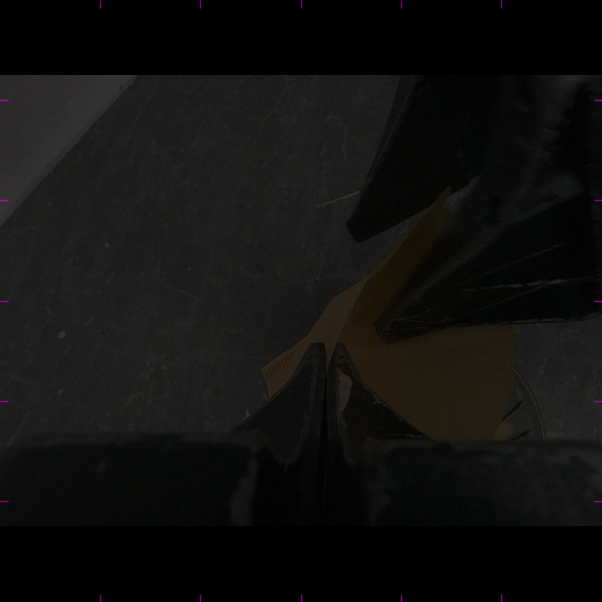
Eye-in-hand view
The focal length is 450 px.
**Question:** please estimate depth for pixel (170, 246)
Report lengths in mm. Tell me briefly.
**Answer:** That's 454 mm.

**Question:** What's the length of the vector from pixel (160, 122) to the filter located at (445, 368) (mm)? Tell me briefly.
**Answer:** Straight line: 468 mm.

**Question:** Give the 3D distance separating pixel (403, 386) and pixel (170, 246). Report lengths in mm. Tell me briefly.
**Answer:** About 350 mm, straight-line.

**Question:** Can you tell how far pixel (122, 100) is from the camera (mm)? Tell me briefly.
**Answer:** The camera is 531 mm from pixel (122, 100).

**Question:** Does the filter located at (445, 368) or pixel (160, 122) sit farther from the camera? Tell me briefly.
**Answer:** Pixel (160, 122).

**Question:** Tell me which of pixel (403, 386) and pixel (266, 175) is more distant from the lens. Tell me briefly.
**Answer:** Pixel (266, 175) is farther.

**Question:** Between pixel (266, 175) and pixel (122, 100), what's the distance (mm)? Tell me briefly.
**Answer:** 214 mm

